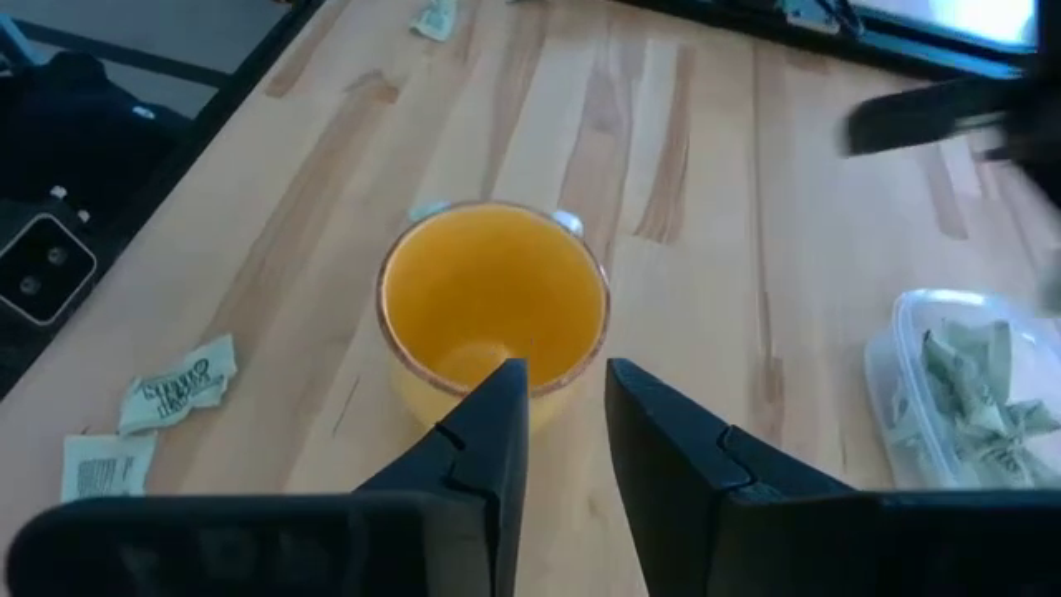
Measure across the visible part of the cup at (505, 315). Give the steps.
True size ≈ 8.3 cm
Endpoints: (376, 312), (606, 319)
Size in the image = sqrt((606 - 376)^2 + (319 - 312)^2) = 230 px
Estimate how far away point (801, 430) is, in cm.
29.9
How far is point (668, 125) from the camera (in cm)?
42.5
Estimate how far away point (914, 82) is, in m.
0.507
